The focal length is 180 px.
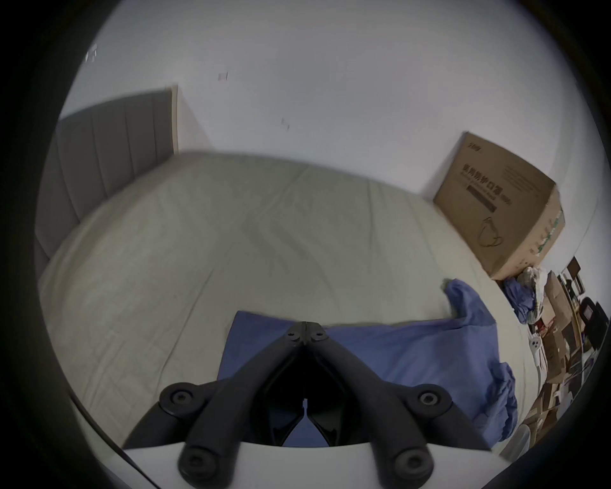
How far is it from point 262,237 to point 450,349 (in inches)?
17.36

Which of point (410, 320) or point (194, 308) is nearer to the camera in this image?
point (194, 308)

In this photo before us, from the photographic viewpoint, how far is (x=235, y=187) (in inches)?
19.54

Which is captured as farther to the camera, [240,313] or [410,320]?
[410,320]

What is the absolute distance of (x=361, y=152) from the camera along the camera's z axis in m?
0.78

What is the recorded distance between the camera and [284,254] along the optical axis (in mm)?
340

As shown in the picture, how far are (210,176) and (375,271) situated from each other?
22.77 inches

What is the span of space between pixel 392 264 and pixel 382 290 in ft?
0.30

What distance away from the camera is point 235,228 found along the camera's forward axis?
0.36 m

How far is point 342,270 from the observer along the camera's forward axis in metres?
0.34

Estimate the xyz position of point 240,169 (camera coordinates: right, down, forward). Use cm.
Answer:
(-24.4, -28.3, 61.0)

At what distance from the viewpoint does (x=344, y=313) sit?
0.894 feet

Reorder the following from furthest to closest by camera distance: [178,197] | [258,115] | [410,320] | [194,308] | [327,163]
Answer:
[327,163] → [258,115] → [178,197] → [410,320] → [194,308]

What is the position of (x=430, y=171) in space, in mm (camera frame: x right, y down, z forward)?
(701, -414, 806)

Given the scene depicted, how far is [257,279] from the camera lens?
0.29 meters

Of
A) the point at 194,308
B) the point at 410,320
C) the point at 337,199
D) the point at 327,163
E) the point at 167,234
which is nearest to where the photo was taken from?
the point at 194,308

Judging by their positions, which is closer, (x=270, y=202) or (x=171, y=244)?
(x=171, y=244)

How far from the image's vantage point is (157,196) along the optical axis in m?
0.40

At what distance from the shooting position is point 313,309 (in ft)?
0.87

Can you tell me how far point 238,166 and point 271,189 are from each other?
0.24m

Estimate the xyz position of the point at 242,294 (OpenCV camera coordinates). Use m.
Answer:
(-0.098, 0.076, 0.260)

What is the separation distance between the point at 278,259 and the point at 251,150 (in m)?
0.70

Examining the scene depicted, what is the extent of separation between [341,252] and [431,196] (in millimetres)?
932
